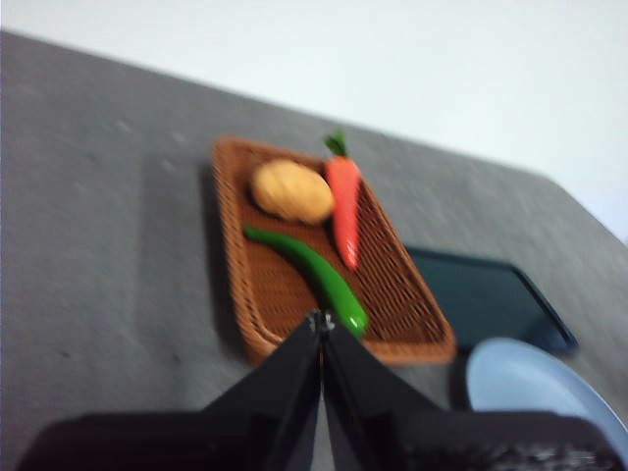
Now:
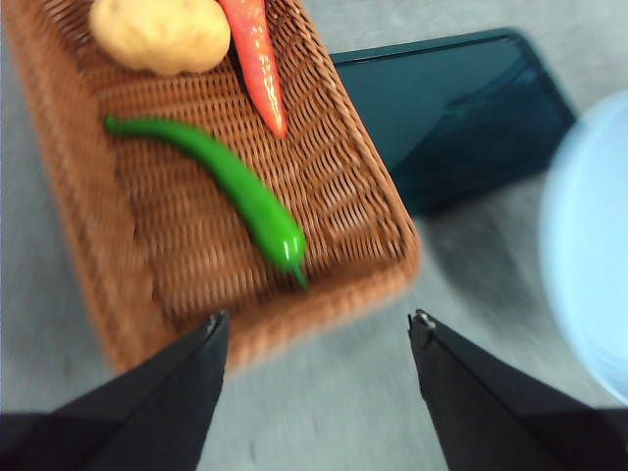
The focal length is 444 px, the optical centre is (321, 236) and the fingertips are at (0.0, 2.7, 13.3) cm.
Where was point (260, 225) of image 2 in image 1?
[336, 304]
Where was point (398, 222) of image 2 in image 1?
[439, 320]
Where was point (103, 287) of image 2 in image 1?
[248, 288]
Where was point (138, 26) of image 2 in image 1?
[286, 184]
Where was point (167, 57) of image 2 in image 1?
[295, 206]
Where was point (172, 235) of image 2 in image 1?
[273, 300]
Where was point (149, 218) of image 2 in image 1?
[261, 287]
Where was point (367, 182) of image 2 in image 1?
[416, 296]
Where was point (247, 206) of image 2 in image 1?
[329, 291]
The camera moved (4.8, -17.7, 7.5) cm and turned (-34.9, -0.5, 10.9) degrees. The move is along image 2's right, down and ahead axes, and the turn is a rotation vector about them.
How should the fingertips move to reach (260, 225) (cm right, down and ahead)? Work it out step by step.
Same point in image 1: (336, 304)
Lens distortion: small
Without the rotation = (336, 304) rotated by (34.9, 0.5, -10.9) degrees = (327, 14)
Disparity in y = 14 − 225 = -211 px
Pixels from centre = 14 − 236 = -222 px
Depth = (focal length × move down − pixels from centre × move ahead) / disparity = (444 × (-17.7) − (-222) × 7.5) / (-211) = (-7858.8 − (-1665)) / (-211) = -6193.8 / (-211) = 29.4 cm
Right of the camera = (x − centre x) × depth / focal length = (260 − 321) × 29.4 / 444 = -4.0 cm
Down from the camera = (y − centre y) × depth / focal length = (225 − 236) × 29.4 / 444 = -0.7 cm
Offset = (right, down, depth) − fingertips = (-4.0, -0.7, 29.4) − (0.0, 2.7, 13.3) = (-4.0, -3.4, 16.1) cm
Between the fingers? no
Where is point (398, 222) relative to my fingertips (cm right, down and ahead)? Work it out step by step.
Same point in image 1: (439, 320)
Lens distortion: small
Without the rotation = (439, 320) rotated by (34.9, 0.5, -10.9) degrees = (442, 10)
Disparity in y = 10 − 222 = -212 px
Pixels from centre = 10 − 236 = -226 px
Depth = (focal length × move down − pixels from centre × move ahead) / disparity = (444 × (-17.7) − (-226) × 7.5) / (-212) = (-7858.8 − (-1695)) / (-212) = -6163.8 / (-212) = 29.1 cm
Right of the camera = (x − centre x) × depth / focal length = (398 − 321) × 29.1 / 444 = 5.0 cm
Down from the camera = (y − centre y) × depth / focal length = (222 − 236) × 29.1 / 444 = -0.9 cm
Offset = (right, down, depth) − fingertips = (5.0, -0.9, 29.1) − (0.0, 2.7, 13.3) = (5.0, -3.6, 15.8) cm
Between the fingers? no
